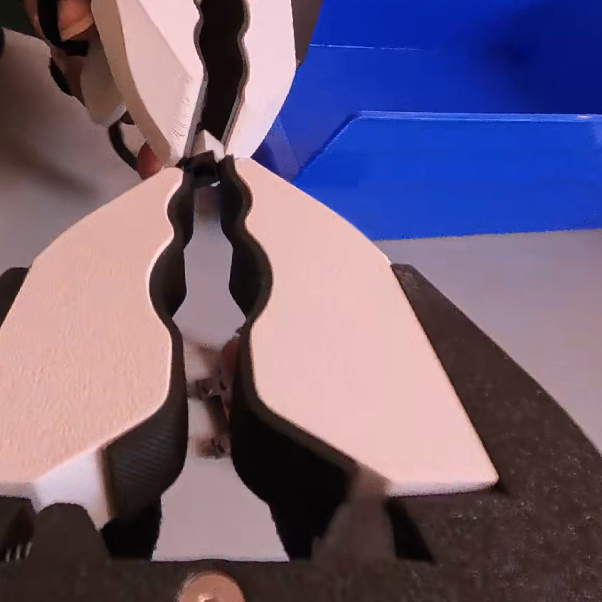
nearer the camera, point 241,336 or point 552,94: point 241,336
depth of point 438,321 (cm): 9
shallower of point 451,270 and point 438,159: point 438,159
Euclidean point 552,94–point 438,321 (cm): 44
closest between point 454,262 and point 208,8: point 208,8
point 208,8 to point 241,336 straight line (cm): 14
